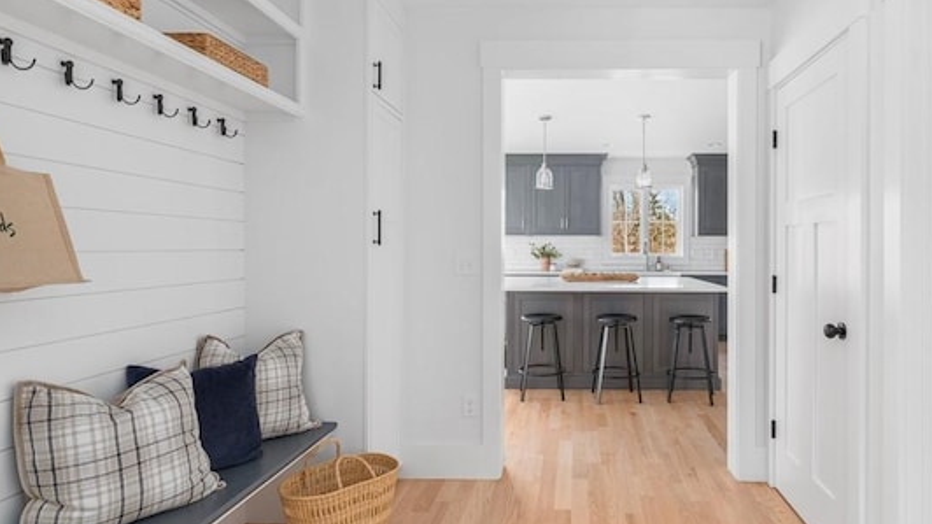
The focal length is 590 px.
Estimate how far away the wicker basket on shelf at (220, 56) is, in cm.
204.1
